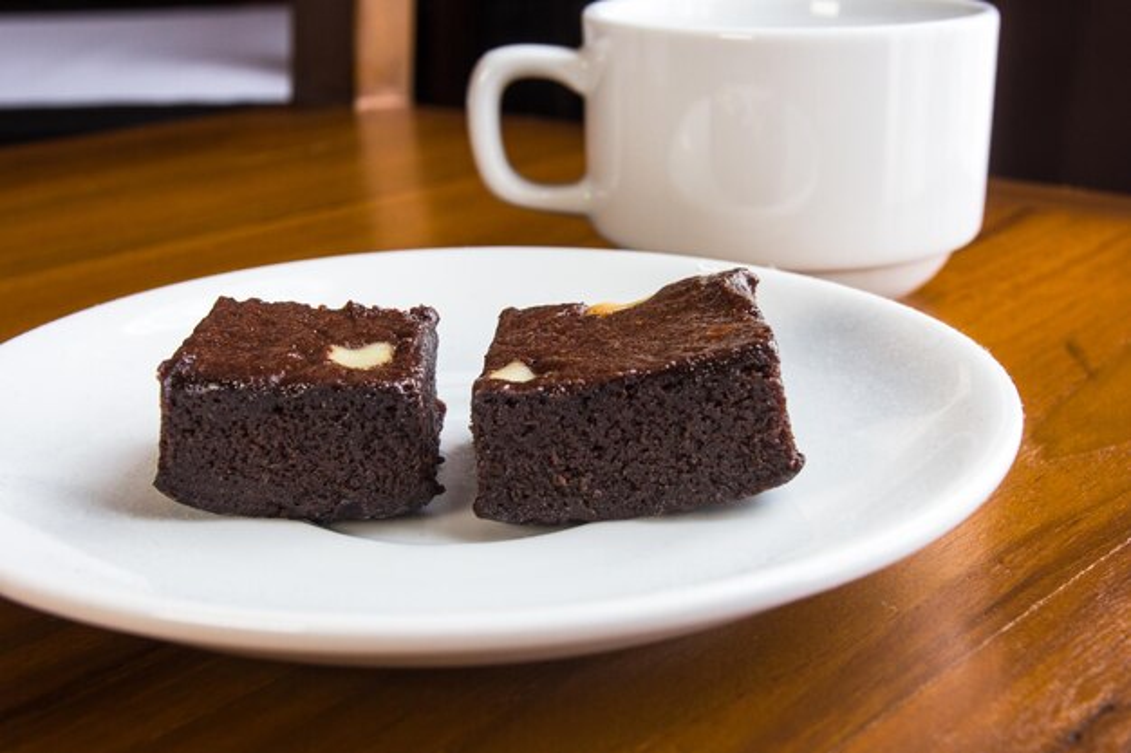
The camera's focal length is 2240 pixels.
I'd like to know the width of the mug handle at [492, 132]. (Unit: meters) Looks like 0.026 meters.
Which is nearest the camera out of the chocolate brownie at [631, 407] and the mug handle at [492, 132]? The chocolate brownie is nearer.
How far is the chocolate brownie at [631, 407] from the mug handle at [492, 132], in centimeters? I'd say 16.1 centimeters.
